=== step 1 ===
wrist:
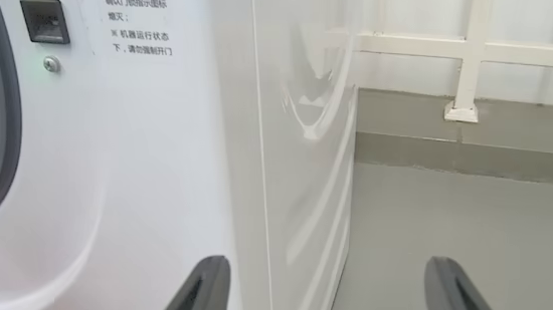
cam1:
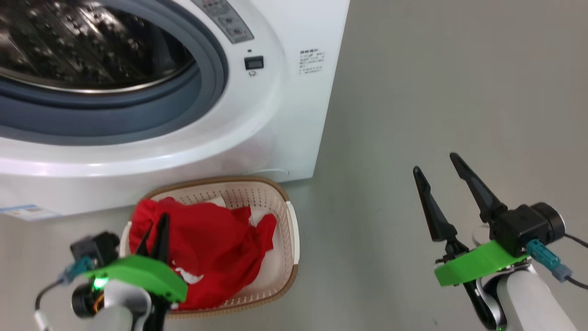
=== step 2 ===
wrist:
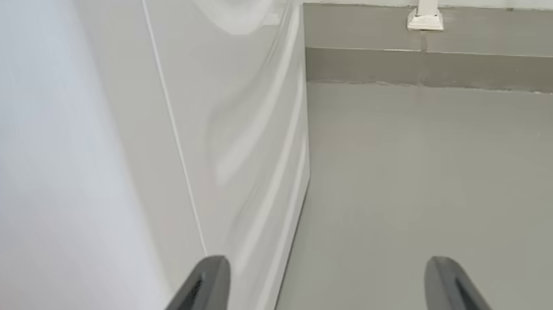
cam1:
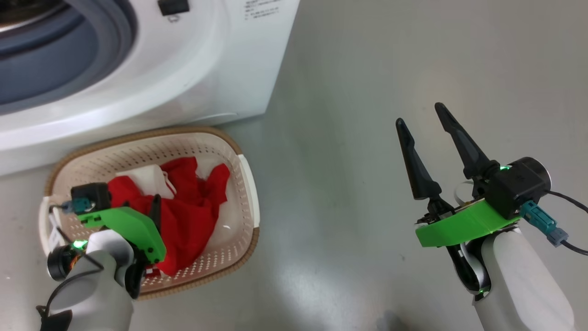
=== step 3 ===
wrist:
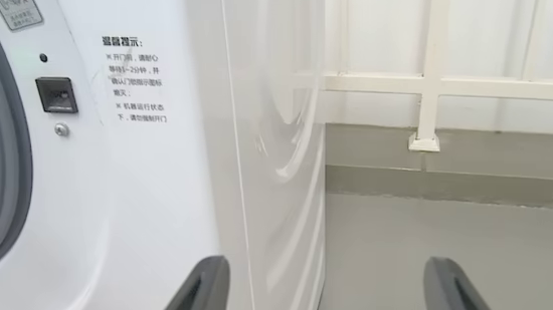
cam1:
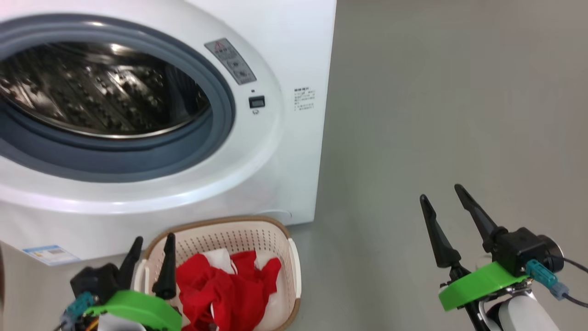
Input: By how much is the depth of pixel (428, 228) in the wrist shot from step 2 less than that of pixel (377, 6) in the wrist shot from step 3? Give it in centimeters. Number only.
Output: 51.0
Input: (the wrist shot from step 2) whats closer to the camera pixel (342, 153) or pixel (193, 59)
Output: pixel (193, 59)
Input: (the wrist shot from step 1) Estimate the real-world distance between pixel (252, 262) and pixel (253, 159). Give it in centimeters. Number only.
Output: 6.6
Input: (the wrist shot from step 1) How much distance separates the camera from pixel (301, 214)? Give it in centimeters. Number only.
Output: 42.4
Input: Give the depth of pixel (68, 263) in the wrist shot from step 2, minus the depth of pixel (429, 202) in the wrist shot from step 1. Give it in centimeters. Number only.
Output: -68.8
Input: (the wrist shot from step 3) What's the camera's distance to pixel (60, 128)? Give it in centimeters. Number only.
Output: 32.2
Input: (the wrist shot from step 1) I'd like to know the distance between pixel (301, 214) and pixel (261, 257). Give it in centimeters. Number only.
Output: 10.7
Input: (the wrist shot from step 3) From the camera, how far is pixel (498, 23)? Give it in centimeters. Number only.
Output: 113.4
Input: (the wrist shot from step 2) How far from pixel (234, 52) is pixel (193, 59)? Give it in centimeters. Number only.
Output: 7.8
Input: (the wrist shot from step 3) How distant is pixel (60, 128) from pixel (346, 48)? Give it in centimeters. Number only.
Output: 99.1
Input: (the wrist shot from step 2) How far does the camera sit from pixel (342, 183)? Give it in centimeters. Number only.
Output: 77.1
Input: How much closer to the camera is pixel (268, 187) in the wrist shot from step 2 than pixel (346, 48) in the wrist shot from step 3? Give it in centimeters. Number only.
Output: 73.8
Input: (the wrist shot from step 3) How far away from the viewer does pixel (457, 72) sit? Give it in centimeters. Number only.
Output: 119.2
